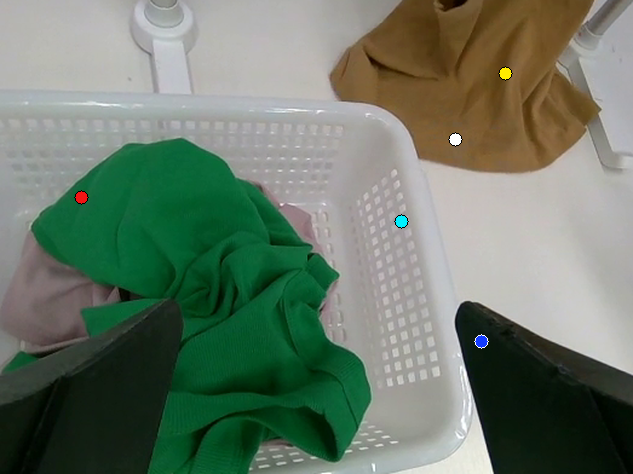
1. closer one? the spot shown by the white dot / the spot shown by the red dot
spot shown by the red dot
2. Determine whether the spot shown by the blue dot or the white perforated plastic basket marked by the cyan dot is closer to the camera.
spot shown by the blue dot
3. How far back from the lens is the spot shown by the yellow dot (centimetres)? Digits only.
51.3
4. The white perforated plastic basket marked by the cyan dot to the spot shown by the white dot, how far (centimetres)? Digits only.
17.5
